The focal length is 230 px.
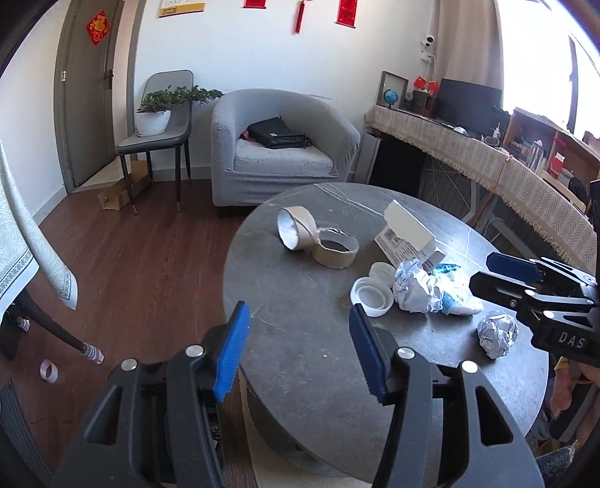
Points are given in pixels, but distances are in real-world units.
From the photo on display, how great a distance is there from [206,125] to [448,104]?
1718mm

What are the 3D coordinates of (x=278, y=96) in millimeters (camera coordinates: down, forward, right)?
(-967, 1232, -126)

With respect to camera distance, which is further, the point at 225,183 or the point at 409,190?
the point at 409,190

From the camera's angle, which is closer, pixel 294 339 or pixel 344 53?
pixel 294 339

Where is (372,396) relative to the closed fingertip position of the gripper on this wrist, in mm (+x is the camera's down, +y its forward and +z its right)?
(69, 1, 53)

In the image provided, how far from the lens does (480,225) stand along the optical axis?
96.7 cm

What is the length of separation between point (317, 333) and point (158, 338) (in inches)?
27.02

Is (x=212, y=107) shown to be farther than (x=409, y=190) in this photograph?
No

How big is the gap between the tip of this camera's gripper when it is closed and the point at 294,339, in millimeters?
48

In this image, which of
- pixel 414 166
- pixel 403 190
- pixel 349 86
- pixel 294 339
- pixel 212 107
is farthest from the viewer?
pixel 403 190

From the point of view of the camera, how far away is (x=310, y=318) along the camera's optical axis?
0.597ft

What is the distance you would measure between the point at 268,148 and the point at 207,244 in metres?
0.571

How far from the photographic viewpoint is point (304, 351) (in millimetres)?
158

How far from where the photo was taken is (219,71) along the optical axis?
1.089 metres

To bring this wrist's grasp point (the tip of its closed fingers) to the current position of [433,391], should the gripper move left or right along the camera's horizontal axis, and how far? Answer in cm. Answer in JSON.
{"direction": "right", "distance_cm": 4.6}

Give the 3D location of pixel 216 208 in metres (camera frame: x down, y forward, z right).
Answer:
(-0.229, 1.248, -0.469)

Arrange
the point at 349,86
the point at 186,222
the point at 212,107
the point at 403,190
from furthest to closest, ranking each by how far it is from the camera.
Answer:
the point at 403,190, the point at 349,86, the point at 212,107, the point at 186,222

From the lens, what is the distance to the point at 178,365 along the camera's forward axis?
0.210ft

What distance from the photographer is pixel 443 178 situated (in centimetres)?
136.2

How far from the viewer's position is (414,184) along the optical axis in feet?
5.224

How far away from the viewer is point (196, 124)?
1260mm

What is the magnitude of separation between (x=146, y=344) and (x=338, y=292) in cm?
70.8

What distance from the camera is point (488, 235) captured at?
0.925 metres

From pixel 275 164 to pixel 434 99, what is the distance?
140.3cm

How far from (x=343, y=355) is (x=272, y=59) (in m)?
1.630

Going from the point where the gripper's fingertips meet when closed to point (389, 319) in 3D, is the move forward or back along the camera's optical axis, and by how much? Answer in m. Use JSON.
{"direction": "forward", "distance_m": 0.059}

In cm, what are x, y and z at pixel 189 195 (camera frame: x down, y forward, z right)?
(-34.4, 133.8, -69.8)
